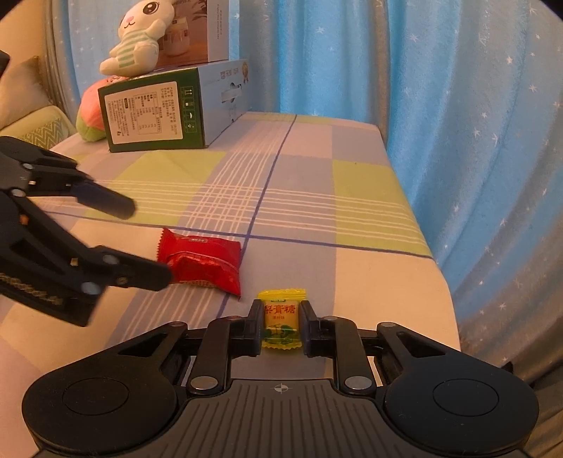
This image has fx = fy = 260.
(1) ok so the small yellow candy near [282, 319] and the plush rabbit near [135, 38], which one is further away from the camera in this shot
Reply in plain English.
Solution: Of the pair the small yellow candy near [282, 319] and the plush rabbit near [135, 38], the one farther out is the plush rabbit.
(2) From the plush rabbit near [135, 38], how far is the small yellow candy near [282, 319] in mm? Reply in plain English.
Solution: A straight line from the plush rabbit near [135, 38] to the small yellow candy near [282, 319] would be 465 millimeters long.
(3) Depth estimate for the surface at [192, 336], please. Give it in mm. Reply in plain English.
Solution: Seen from the camera, the surface at [192, 336] lies at a depth of 85 millimeters.
(4) How far does the surface at [214, 304] lie from the point of view of this shot in mm? Reply in plain English.
Solution: The depth of the surface at [214, 304] is 178 millimeters.
(5) Measure how far the surface at [192, 336] and the surface at [135, 37] are from each other. Give it in mm. Reply in plain English.
Solution: The Euclidean distance from the surface at [192, 336] to the surface at [135, 37] measures 462 millimeters.
(6) What's the as-the-crow-flies distance from the surface at [214, 304] to the surface at [138, 302] in mm? Reply in plain English.
Solution: Measured in 3D, the distance from the surface at [214, 304] to the surface at [138, 302] is 61 millimeters.
(7) Who is nearer to the camera, the surface at [138, 302] or the surface at [131, 91]? Reply in plain English.
Solution: From the camera's viewpoint, the closer of the surface at [138, 302] and the surface at [131, 91] is the surface at [138, 302].
(8) Quick one: the surface at [135, 37] or the surface at [338, 302], which is farther out from the camera? Reply in plain English.
Solution: Between the surface at [338, 302] and the surface at [135, 37], the object deeper in the scene is the surface at [135, 37].
